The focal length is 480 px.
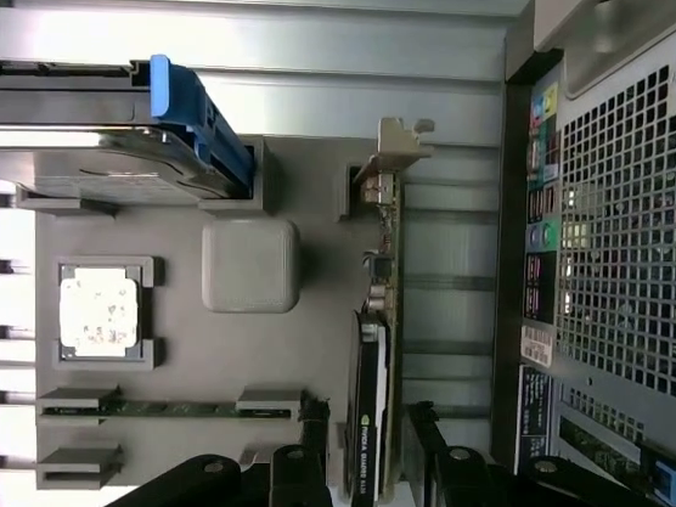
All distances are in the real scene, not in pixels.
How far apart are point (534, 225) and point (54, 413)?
0.936 feet

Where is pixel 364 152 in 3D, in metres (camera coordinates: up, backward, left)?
(0.060, -0.289, -0.016)

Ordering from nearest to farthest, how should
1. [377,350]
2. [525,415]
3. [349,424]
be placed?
[377,350], [349,424], [525,415]

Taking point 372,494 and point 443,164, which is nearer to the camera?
point 372,494

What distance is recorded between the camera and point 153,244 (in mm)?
285

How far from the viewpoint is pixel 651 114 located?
172 mm

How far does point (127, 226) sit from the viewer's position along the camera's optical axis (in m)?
0.285

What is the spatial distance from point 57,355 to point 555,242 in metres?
0.278

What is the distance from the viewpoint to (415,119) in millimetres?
293

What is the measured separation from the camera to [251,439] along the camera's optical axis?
284 mm

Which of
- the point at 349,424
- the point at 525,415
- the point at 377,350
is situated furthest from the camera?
the point at 525,415

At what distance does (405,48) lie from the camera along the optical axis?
11.55 inches

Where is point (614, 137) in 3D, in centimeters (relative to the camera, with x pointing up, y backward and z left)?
(4.6, -19.2, -11.1)

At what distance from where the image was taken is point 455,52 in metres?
0.293

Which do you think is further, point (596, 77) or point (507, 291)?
point (507, 291)

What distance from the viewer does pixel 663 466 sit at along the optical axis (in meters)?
0.148

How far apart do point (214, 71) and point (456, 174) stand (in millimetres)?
160

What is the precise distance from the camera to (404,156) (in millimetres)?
169

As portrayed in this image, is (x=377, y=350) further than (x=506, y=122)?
No

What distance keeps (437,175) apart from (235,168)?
5.21 inches

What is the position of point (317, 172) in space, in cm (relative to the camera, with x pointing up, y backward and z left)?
(4.8, -28.8, 1.2)

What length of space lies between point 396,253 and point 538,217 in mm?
99
